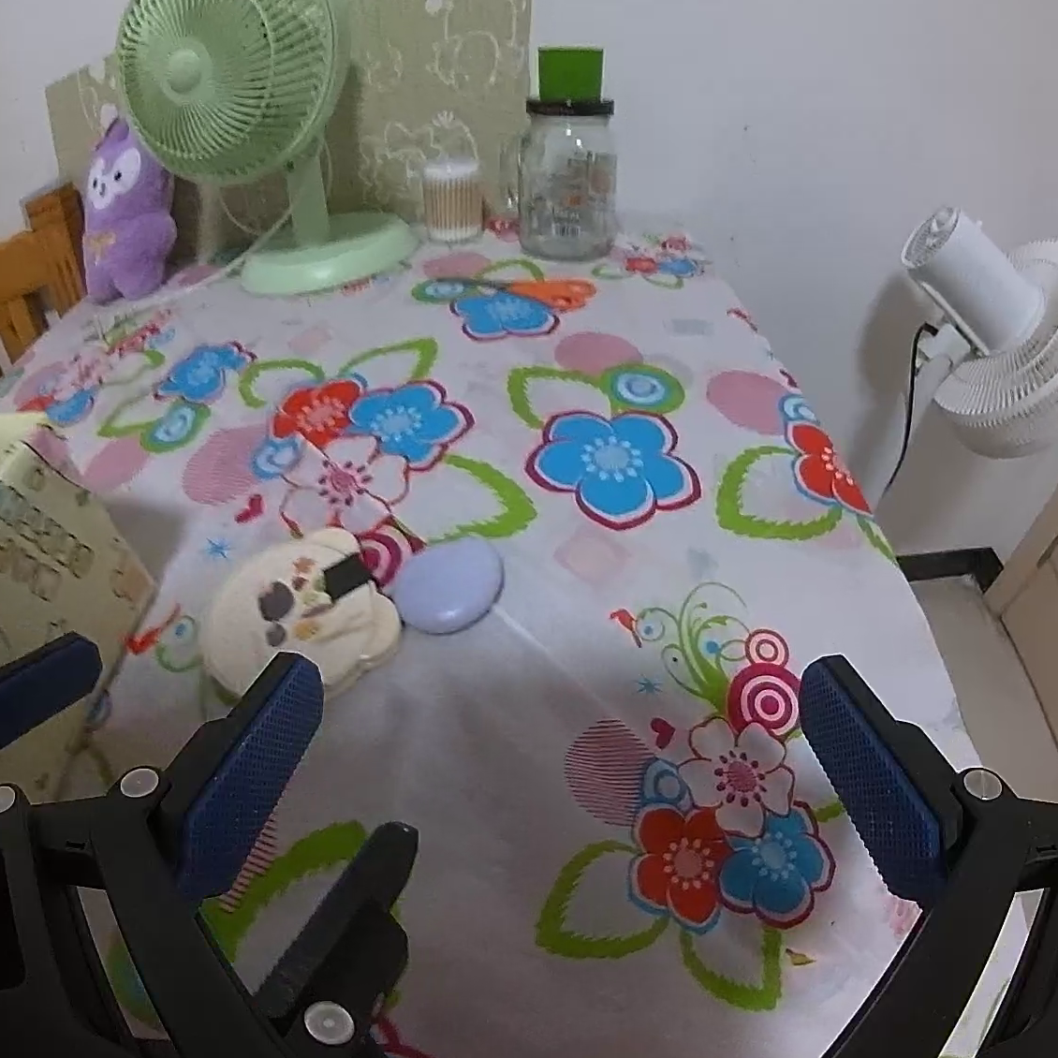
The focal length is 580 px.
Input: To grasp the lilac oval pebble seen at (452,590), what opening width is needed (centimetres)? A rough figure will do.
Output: 4 centimetres
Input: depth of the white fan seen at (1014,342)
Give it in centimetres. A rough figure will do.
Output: 45 centimetres
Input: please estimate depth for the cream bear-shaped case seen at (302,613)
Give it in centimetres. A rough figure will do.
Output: 20 centimetres
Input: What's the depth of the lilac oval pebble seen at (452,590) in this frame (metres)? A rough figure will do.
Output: 0.21 metres
